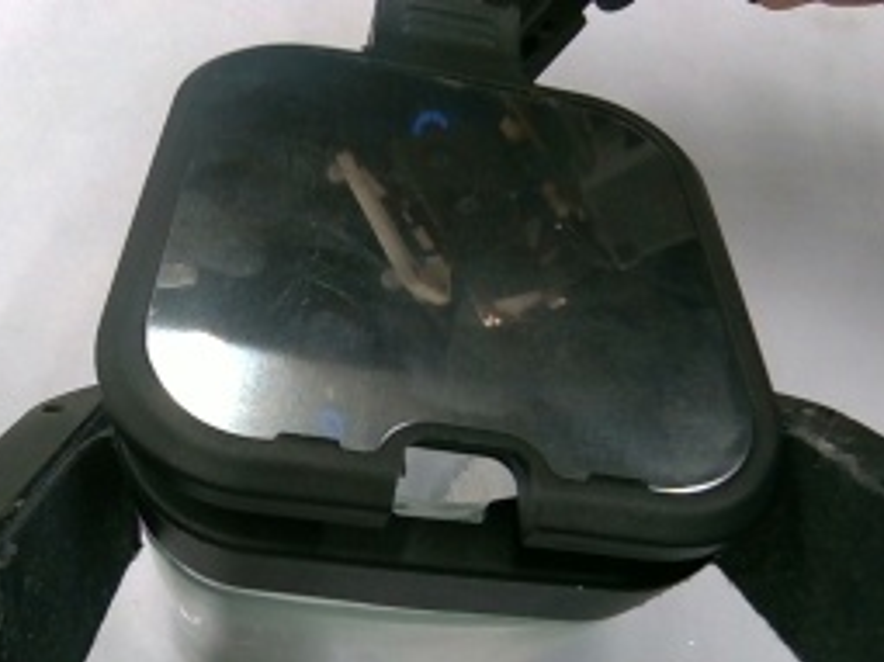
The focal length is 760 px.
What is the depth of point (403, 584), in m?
0.077
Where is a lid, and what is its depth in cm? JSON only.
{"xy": [424, 268], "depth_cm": 8.1}
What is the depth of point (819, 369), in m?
0.205
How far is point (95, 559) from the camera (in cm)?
8.8
